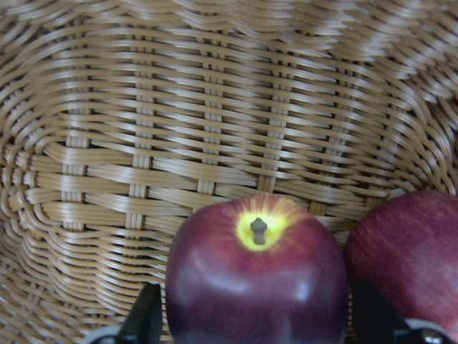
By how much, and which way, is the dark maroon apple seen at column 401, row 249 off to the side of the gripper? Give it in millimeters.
57 mm to the right or so.

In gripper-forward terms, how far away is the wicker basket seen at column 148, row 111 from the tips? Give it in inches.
Roughly 0.5 in ahead of the tips.

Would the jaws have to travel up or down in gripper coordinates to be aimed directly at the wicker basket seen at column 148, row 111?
The gripper should go up.

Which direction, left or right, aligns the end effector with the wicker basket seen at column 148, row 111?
I'd say left.

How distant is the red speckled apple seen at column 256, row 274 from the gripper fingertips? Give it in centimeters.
The gap is 4.2 cm.

